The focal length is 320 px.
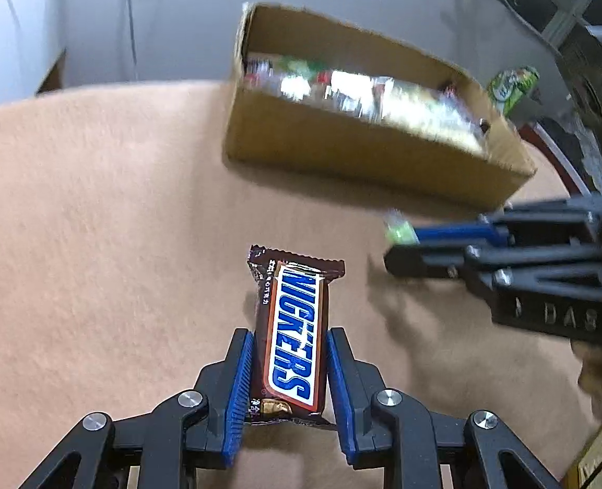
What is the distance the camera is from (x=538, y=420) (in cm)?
17.3

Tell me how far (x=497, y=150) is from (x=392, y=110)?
12.9cm

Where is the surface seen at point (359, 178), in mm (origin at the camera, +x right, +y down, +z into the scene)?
(44, -49, 234)

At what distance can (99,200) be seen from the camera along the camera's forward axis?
161 millimetres

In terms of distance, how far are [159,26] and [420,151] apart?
0.580 meters

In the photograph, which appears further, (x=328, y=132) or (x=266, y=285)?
(x=328, y=132)

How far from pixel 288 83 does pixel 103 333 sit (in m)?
0.202

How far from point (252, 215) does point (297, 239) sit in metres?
0.030

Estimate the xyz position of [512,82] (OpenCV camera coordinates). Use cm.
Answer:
(61.4, -47.0, 69.0)

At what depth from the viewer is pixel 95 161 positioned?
173 millimetres

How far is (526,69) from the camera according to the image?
67.7 cm

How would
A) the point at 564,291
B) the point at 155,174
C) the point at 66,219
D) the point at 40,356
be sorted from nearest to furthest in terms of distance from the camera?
the point at 564,291 < the point at 40,356 < the point at 66,219 < the point at 155,174

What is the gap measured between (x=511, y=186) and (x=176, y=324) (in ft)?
0.921

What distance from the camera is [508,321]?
0.110 m

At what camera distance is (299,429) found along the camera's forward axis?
0.438 feet

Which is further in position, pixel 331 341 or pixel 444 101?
pixel 444 101

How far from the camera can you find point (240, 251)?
0.569 feet

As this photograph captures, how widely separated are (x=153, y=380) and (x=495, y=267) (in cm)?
15.9

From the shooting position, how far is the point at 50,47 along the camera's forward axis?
1.127 ft

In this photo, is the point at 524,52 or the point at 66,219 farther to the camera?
the point at 524,52

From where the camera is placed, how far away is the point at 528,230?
0.489 ft

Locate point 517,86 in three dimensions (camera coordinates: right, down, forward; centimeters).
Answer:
(62.1, -45.5, 68.3)

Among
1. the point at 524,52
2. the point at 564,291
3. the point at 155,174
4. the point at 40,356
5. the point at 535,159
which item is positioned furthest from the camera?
the point at 524,52
